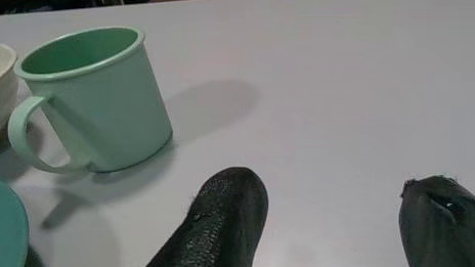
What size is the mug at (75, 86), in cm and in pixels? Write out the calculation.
Actual span ≈ 10.6 cm
Edge pixels: (60, 37), (102, 172)
Span in pixels = √((102 - 60)² + (172 - 37)²) = 141 px
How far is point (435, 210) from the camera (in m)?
0.08
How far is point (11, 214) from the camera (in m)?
0.24
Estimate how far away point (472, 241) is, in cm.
6.9
